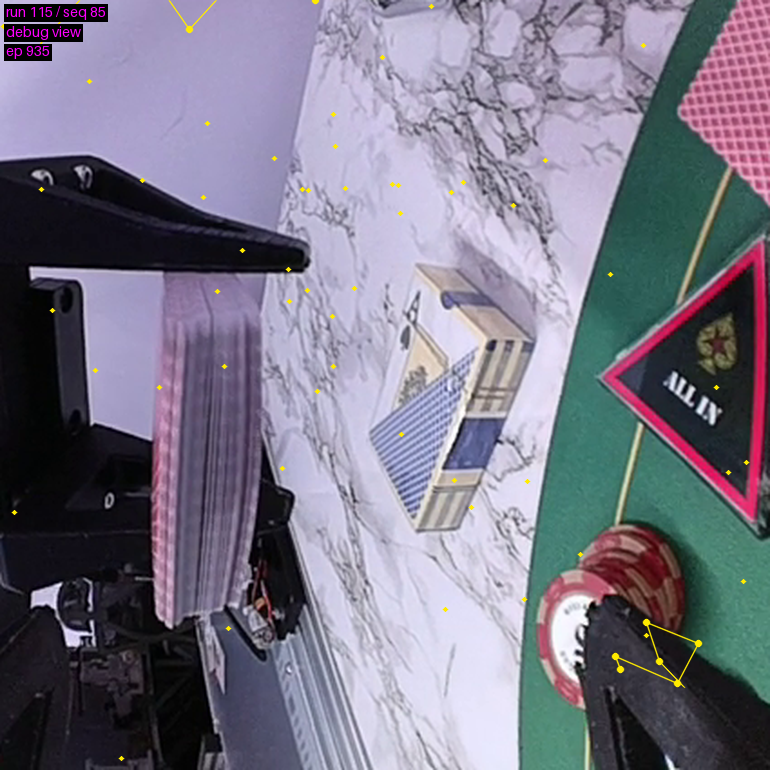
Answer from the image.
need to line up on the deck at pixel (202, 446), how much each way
Left by 0.8 in, then up by 1.1 in.
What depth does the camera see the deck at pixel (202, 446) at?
Around 3.9 in.
